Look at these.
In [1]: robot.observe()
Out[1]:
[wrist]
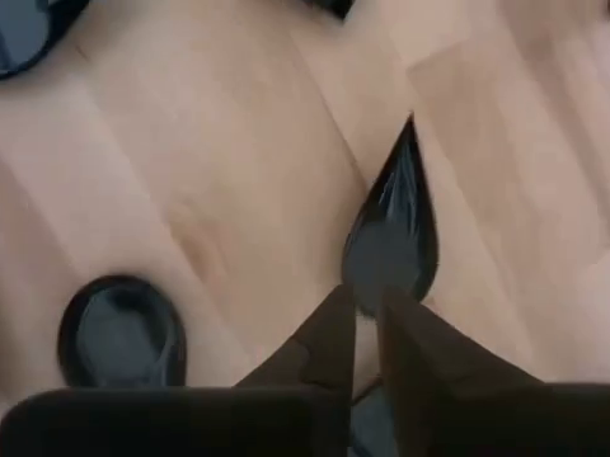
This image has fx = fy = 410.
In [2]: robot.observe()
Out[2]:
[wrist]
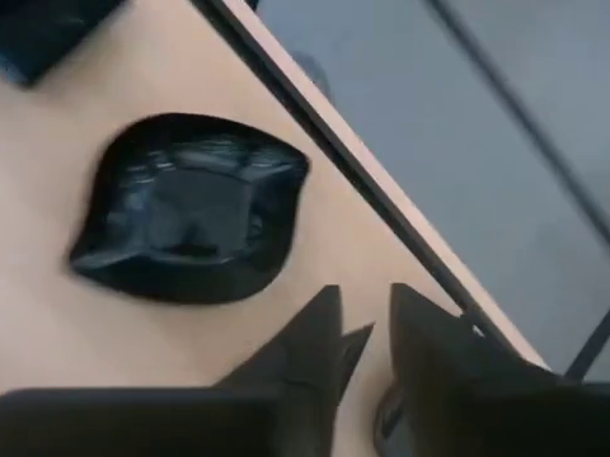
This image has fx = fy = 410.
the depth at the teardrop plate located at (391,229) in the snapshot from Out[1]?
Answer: The distance from the camera to the teardrop plate located at (391,229) in the snapshot from Out[1] comes out to 0.194m.
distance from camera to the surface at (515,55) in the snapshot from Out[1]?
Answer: The z-distance from the camera to the surface at (515,55) in the snapshot from Out[1] is 0.221m.
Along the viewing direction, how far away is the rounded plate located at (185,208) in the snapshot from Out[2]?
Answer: The range from the camera to the rounded plate located at (185,208) in the snapshot from Out[2] is 0.183m.
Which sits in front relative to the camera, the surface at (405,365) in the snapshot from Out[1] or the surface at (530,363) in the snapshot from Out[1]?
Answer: Looking at the surface at (405,365) in the snapshot from Out[1] and the surface at (530,363) in the snapshot from Out[1], the camera sits closer to the surface at (405,365) in the snapshot from Out[1].
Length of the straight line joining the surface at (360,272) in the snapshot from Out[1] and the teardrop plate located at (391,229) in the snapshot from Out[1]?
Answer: As the crow flies, the surface at (360,272) in the snapshot from Out[1] to the teardrop plate located at (391,229) in the snapshot from Out[1] is 0.025m.
